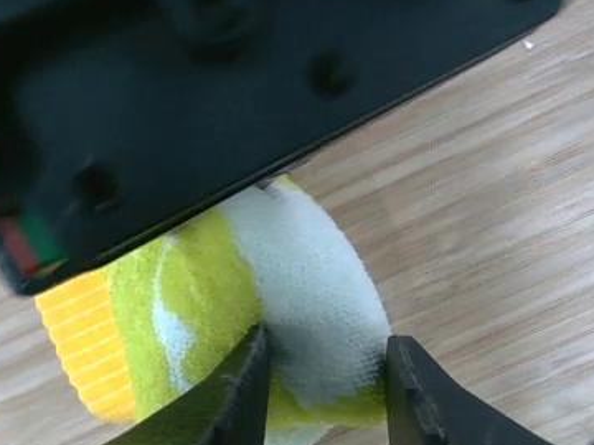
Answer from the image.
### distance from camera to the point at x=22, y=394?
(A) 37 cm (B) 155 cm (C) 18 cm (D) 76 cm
C

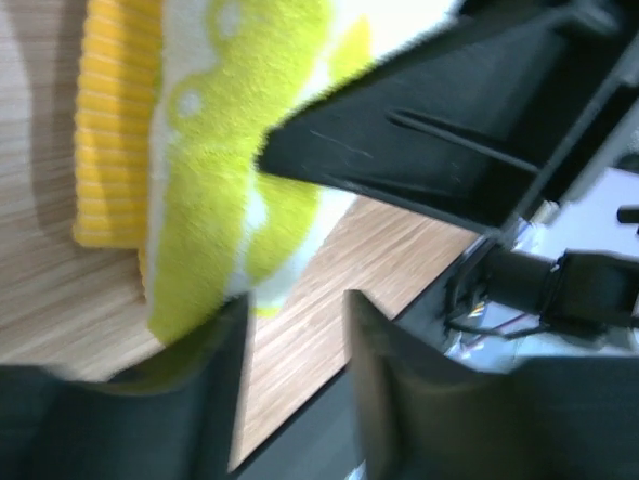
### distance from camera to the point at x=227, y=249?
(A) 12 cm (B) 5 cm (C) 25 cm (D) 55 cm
A

